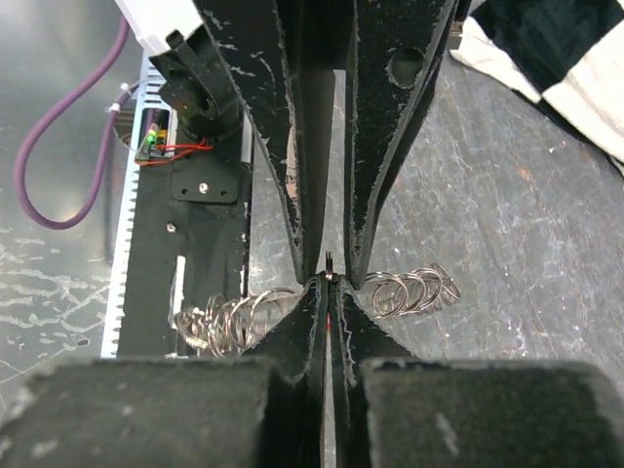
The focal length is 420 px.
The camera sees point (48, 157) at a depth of 44.6 centimeters.
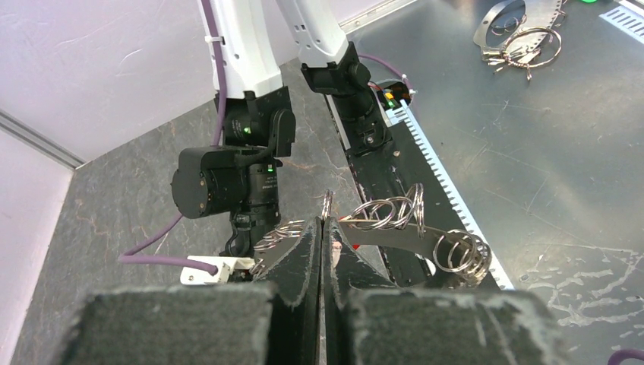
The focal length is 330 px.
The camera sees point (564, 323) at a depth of 34.0 centimeters.
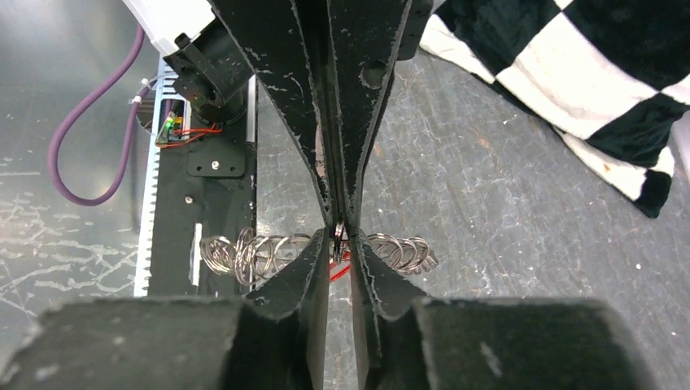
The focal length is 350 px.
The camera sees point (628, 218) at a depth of 53.7 centimeters.
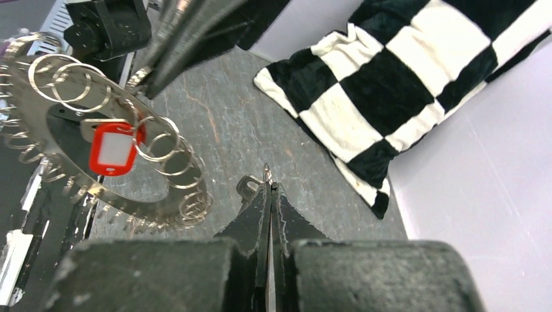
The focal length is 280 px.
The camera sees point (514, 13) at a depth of 53.2 centimeters.
